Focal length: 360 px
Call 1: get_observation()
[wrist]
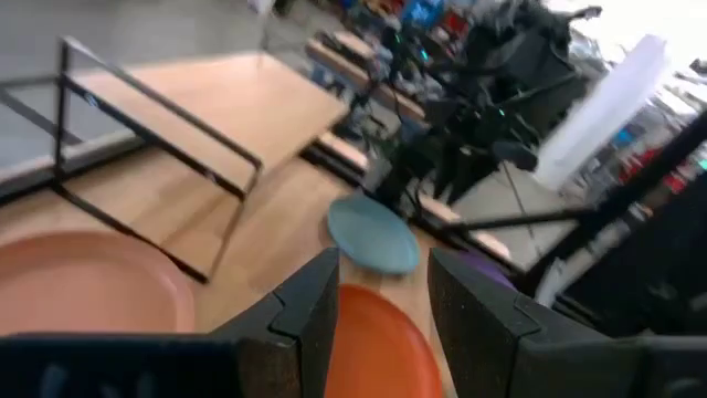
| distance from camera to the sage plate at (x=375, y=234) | 26.2 inches. |
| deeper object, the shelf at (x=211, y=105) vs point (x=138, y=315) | The shelf at (x=211, y=105). |
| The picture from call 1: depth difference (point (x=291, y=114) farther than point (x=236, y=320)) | 18.0 inches. |
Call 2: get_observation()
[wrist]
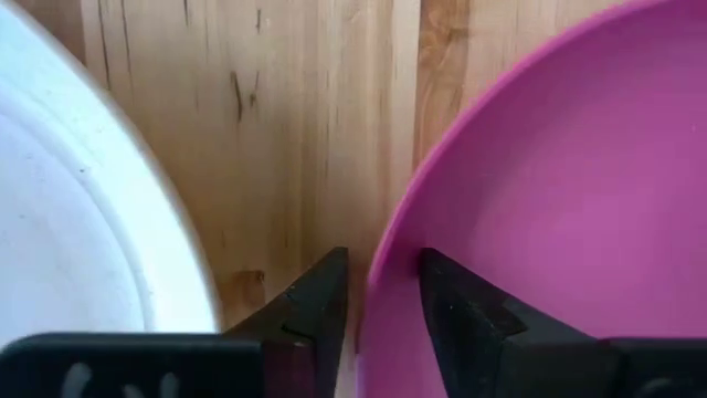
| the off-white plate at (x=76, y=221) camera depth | 3.7 inches. |
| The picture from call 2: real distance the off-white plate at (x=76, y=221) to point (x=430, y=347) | 4.2 inches. |
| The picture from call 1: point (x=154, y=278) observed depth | 14.8 inches. |
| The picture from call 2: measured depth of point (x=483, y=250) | 4.2 inches. |
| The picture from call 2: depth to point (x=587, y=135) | 4.1 inches. |
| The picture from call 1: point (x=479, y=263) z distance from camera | 29.9 inches. |
